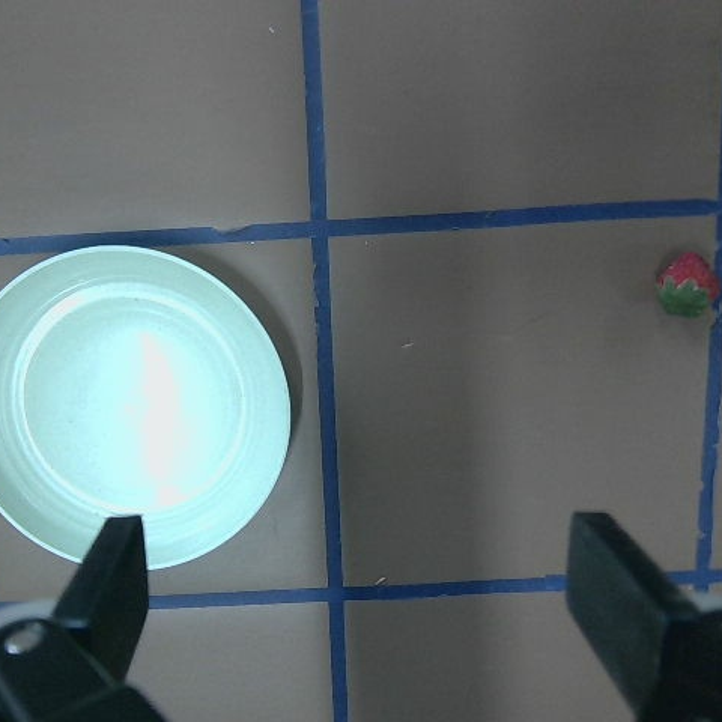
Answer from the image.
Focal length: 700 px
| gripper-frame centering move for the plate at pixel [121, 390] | left by 13 cm, then down by 4 cm |
